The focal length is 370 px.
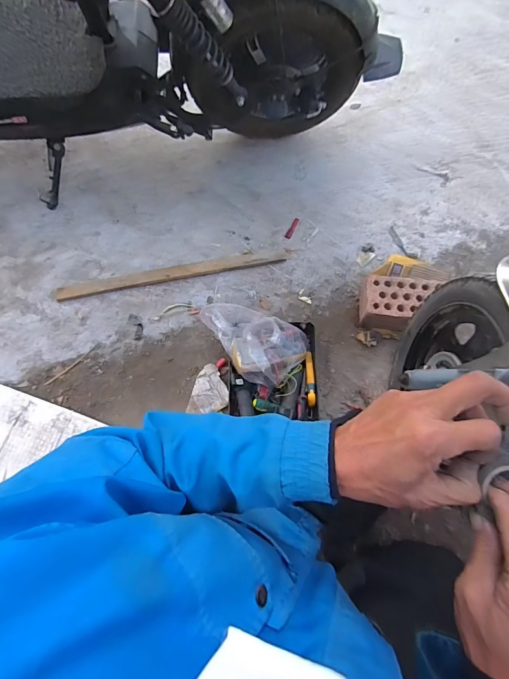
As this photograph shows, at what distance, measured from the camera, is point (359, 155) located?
47.78 inches

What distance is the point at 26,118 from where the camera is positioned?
3.146ft

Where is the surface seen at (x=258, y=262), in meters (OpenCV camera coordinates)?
(0.010, -0.222, 1.063)

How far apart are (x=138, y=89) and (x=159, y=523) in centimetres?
105.2

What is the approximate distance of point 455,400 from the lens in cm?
27.8

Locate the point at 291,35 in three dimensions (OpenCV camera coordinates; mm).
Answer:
(87, -720, 880)

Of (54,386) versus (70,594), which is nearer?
(70,594)

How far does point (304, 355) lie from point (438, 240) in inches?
22.55

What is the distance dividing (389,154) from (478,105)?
414 millimetres

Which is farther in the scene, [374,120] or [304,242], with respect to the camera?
[374,120]

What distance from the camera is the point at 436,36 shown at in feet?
4.721

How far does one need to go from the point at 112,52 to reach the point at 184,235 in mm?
447

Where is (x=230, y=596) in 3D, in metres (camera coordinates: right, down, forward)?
(-0.017, 0.183, 0.264)

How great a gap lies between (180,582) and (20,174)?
1372 mm

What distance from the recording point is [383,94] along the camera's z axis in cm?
130.6

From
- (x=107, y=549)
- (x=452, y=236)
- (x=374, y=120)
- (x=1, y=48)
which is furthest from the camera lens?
(x=374, y=120)

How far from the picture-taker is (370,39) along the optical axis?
872 millimetres

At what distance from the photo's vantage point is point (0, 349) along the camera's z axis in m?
0.998

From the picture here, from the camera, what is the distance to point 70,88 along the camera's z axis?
2.860 ft

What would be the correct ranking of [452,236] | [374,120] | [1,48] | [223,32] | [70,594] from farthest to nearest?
[374,120]
[452,236]
[1,48]
[223,32]
[70,594]

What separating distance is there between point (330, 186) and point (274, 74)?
353 mm

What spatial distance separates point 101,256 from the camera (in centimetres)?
107.1

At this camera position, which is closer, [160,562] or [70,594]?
[70,594]
